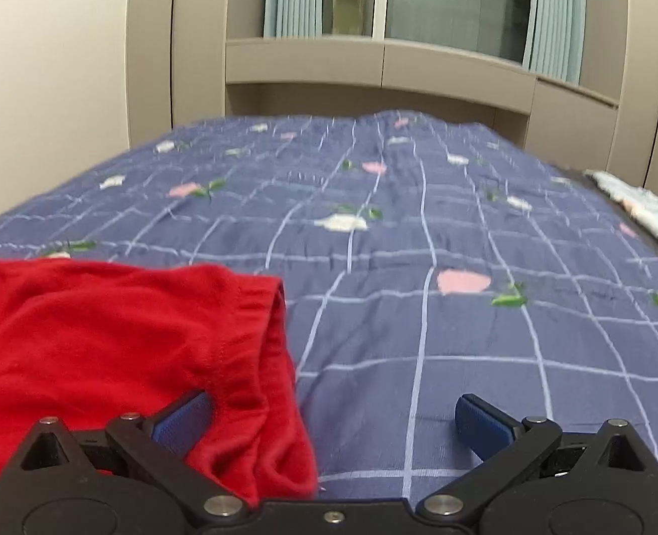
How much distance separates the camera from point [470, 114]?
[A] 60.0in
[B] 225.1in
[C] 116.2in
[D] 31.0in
A
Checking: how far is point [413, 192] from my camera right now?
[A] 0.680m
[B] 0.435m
B
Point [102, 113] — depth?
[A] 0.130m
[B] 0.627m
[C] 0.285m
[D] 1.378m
D
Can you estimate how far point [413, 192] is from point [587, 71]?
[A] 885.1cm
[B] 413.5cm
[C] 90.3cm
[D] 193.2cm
D
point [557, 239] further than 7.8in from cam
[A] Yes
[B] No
A
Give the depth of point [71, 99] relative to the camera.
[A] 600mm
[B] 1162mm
B
